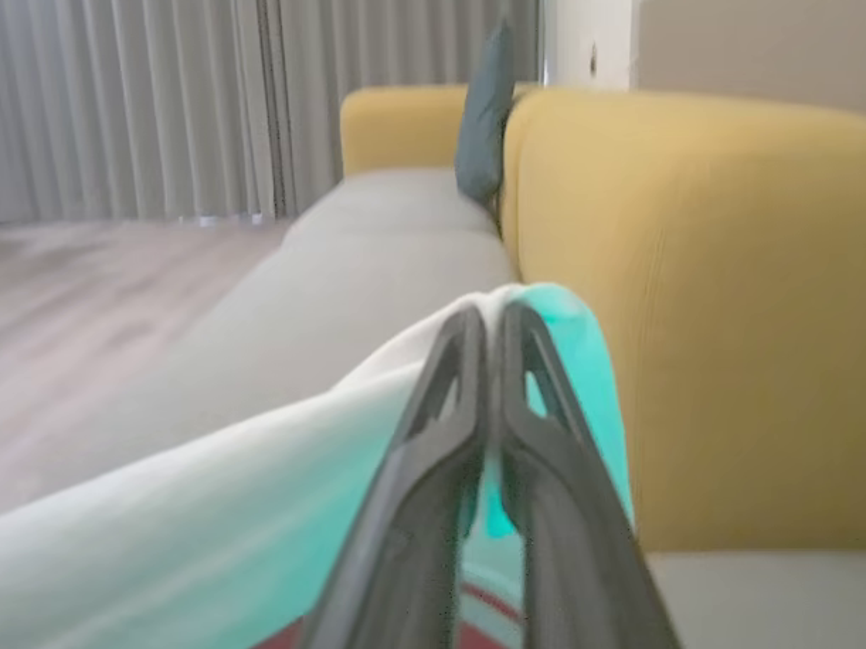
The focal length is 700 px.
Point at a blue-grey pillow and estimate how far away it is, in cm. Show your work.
Location: (493, 81)
Edge pixels: (475, 199), (496, 27)
Apparent size = √((496 − 475)² + (199 − 27)²) = 173 px
True size ≈ 48.2 cm
Distance = focal length × true size ÷ apparent size = 700 × 48.2 ÷ 173 = 195.0 cm
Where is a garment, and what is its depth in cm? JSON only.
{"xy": [71, 610], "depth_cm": 10.9}
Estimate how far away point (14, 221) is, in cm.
382.7
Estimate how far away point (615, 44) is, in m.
2.014
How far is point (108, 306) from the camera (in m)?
2.365
